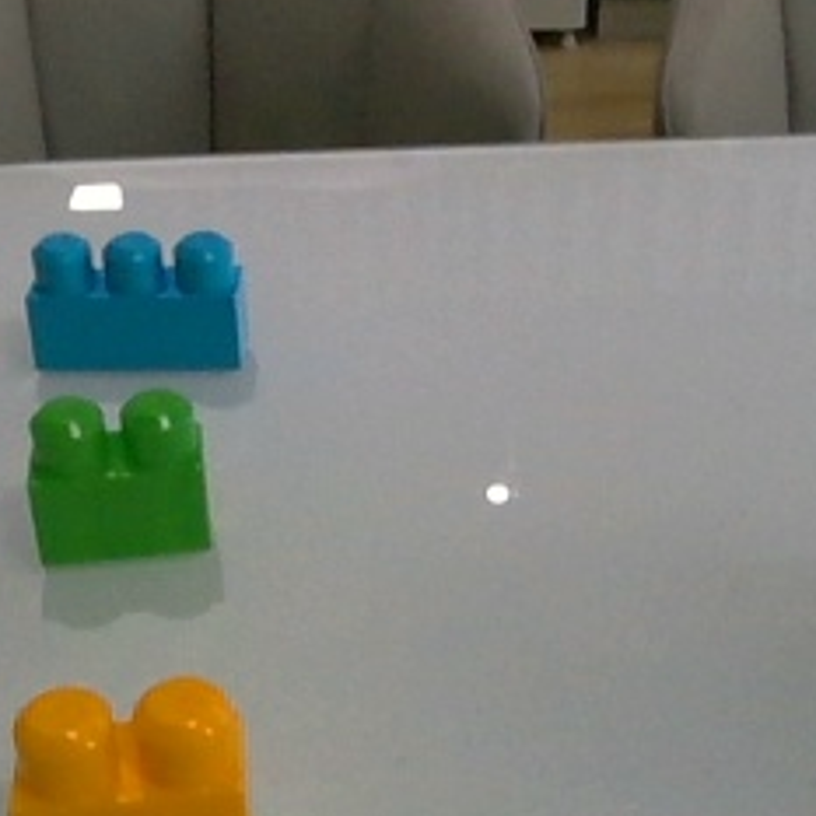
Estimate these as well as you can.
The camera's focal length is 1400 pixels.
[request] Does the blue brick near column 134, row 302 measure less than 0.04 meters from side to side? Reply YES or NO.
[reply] NO
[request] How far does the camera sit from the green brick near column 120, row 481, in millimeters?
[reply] Close to 503 millimeters.
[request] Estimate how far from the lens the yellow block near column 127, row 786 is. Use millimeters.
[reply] 370 millimeters, roughly.
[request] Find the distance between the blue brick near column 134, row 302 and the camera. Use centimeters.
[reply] Approximately 62 centimeters.
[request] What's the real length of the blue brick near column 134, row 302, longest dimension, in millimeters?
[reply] Looks like 98 millimeters.
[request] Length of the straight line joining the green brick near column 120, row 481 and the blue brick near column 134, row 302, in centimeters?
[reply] Just about 14 centimeters.
